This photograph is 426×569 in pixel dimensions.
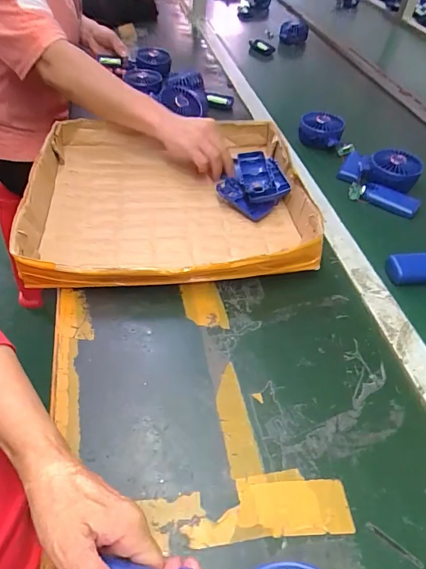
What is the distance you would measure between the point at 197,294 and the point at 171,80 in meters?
0.583

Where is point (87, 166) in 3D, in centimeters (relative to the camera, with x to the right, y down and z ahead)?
(-21.8, -20.3, 66.0)

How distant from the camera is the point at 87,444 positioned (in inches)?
14.36

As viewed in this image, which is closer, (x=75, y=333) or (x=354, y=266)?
(x=75, y=333)

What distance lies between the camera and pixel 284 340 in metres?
0.468

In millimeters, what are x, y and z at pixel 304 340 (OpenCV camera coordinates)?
(113, 69, 470)

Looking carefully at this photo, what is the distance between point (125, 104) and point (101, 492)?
1.912 ft

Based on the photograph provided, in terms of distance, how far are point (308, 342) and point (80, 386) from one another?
271 millimetres

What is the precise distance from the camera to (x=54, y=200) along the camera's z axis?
0.611 metres

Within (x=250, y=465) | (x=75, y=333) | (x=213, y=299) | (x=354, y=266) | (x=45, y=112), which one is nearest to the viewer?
(x=250, y=465)

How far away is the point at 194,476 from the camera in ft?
1.165

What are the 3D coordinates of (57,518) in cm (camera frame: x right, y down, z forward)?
(-10.4, 15.7, 24.5)

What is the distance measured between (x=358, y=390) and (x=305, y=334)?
0.088 meters

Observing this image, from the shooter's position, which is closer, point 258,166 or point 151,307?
point 151,307

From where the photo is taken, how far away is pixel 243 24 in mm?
1273

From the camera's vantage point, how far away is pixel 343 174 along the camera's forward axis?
70.4cm

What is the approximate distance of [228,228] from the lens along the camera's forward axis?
0.591 metres

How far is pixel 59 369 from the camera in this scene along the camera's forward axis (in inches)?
16.27

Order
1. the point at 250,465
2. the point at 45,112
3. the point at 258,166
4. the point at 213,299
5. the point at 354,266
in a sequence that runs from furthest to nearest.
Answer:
the point at 45,112 → the point at 258,166 → the point at 354,266 → the point at 213,299 → the point at 250,465

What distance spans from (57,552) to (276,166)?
0.588 m

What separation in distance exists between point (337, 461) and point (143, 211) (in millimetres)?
438

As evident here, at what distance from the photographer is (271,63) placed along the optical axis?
1.160 metres

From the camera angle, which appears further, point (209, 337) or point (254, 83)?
point (254, 83)
